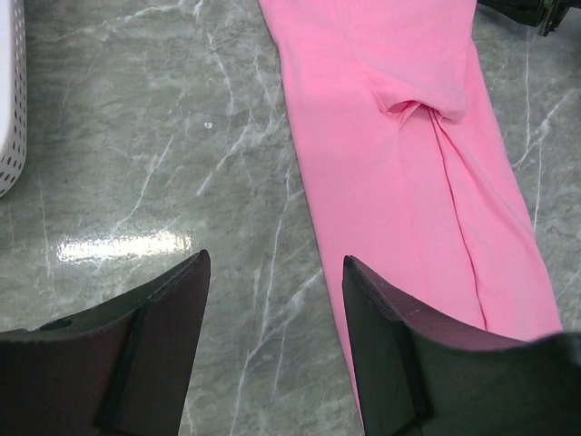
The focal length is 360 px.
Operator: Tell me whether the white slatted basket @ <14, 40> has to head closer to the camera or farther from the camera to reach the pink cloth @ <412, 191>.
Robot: Farther.
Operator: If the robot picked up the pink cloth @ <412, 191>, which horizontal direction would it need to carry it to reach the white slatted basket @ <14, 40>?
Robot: Left.
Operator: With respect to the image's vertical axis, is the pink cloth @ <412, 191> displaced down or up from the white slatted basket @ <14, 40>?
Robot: Down.
